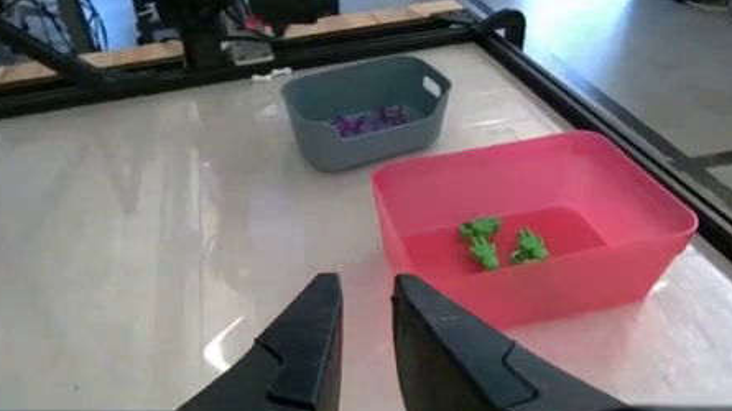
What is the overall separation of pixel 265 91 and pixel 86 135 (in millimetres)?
216

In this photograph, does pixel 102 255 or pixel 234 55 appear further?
pixel 234 55

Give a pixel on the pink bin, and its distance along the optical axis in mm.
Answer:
(527, 234), 417 mm

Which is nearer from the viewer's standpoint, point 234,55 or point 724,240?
point 724,240

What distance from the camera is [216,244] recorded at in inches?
17.29

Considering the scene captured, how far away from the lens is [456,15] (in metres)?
0.780

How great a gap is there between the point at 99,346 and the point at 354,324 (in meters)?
0.178

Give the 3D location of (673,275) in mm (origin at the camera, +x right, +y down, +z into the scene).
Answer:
(219, 50, 396)

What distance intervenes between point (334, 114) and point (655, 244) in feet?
1.088

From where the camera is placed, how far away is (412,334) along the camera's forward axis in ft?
0.299

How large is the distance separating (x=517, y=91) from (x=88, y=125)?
50.1cm

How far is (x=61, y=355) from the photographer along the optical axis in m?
0.352

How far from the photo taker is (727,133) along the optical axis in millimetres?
2236

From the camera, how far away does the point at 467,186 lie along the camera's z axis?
42.6cm

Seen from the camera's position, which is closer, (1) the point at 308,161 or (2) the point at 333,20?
(1) the point at 308,161

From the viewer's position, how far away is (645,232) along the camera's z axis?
1.254ft

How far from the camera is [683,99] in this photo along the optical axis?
2.470m

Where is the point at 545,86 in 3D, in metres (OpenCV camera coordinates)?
(0.196, -0.131, 0.607)
